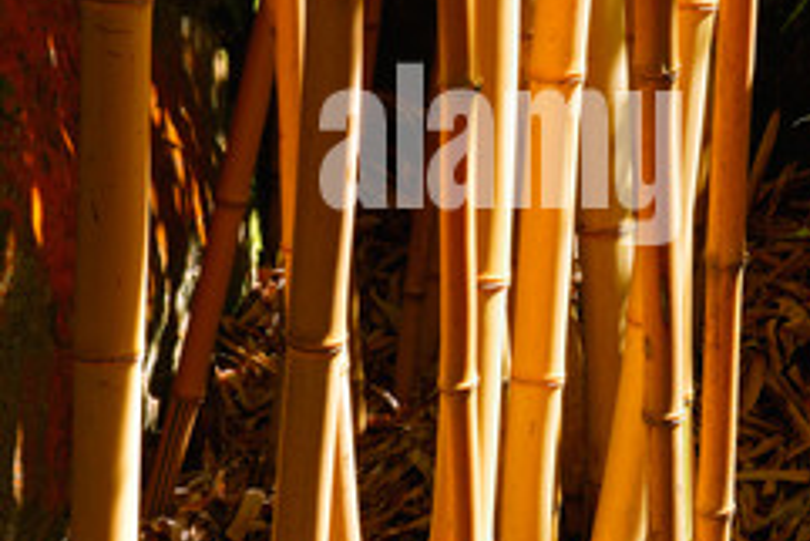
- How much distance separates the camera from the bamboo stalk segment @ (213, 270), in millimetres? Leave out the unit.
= 1967
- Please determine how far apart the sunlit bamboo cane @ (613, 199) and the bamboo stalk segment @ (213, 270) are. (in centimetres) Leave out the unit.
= 33.3
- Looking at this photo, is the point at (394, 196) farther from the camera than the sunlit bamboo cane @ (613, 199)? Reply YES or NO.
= YES
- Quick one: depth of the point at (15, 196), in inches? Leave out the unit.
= 74.7
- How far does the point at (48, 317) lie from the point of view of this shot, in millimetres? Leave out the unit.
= 1955
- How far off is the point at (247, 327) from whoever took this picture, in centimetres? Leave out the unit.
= 225.0
